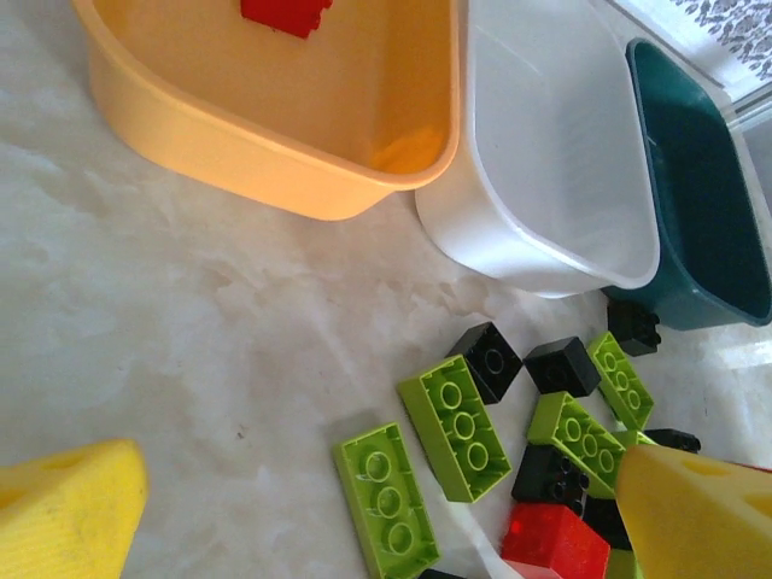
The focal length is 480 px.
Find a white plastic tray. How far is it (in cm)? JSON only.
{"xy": [543, 205], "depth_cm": 35.8}
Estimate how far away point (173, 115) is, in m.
0.164
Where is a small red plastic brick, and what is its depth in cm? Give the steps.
Position in the image: (548, 543)
Edge pixels: (503, 541), (603, 541)
Span in the image = 603 - 503 = 100 px
Actual span ≈ 5.0 cm
Depth = focal length * actual span / span in the image = 480 * 5.0 / 100 = 24.0 cm
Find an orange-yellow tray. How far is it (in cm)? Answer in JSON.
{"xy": [331, 121], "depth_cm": 26.9}
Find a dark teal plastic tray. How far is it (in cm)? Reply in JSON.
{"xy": [714, 264], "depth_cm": 42.7}
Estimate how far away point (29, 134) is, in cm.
18.7
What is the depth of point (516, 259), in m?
0.260
